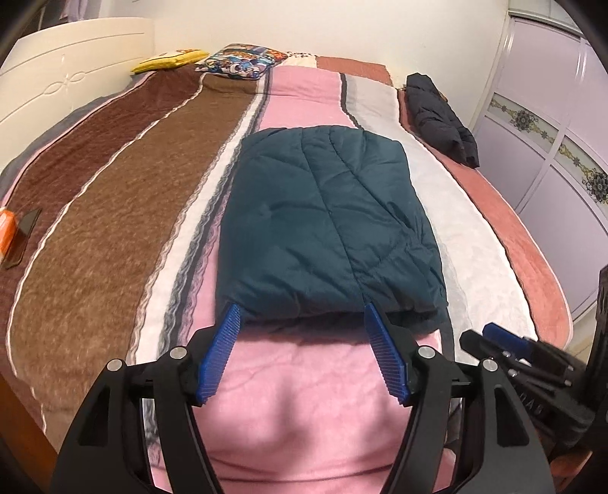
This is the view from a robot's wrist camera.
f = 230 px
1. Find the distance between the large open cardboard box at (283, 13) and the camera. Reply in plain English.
There isn't a large open cardboard box in this view.
2. From this vantage point, how far off is pixel (291, 254)? Reply in plain English.
It's about 7.8 inches away.
3. Where in the image do you see the dark teal quilted jacket, and how far from the camera (in inches)?
(327, 224), 8.3 inches
4. Point to a black jacket, then give the depth in inches.
(441, 118), 33.9 inches
5. How far away does pixel (254, 305) sit from the point where this was shot? Reply in plain English.
7.6 inches.
6. Any patterned pillow in view?
yep
